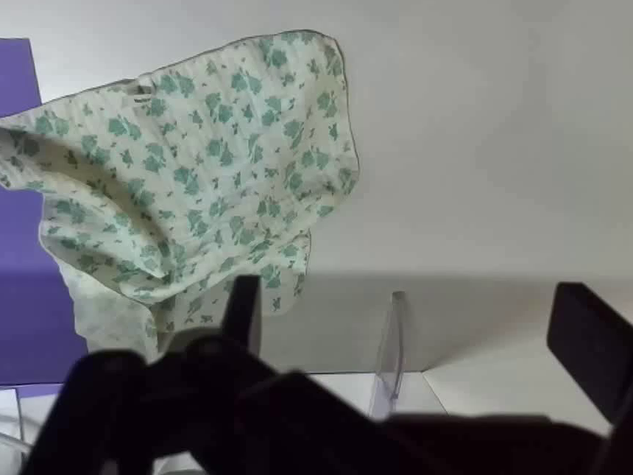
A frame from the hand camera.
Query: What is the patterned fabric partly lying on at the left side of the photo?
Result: The patterned fabric is lying partly on a purple surface.
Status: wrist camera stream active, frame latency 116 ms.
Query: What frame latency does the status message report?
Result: 116 ms
Query: does the cloth at (217, 146) sit closer to the lens than point (405, 295) does
(yes/no)
Result: Yes
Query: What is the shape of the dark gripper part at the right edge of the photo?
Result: Roughly rectangular and blocky
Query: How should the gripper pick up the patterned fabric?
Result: Pinch a raised fold gently
